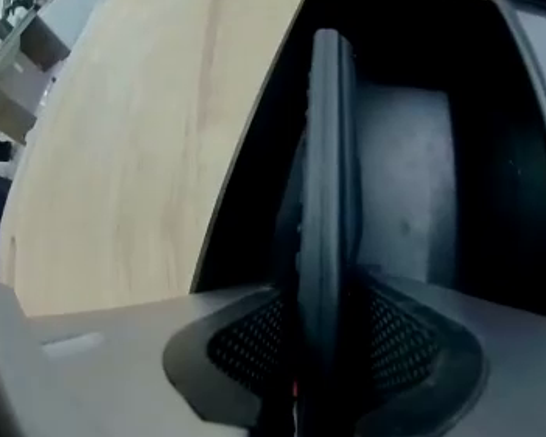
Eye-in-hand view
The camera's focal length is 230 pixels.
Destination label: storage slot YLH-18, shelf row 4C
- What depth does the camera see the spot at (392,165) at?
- About 12.5 cm.
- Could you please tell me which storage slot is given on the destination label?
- YLH-18
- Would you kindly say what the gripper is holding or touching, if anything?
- A long, slim dark object
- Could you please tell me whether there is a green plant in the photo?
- No, none is visible
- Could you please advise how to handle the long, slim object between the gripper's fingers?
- Grip it gently but securely
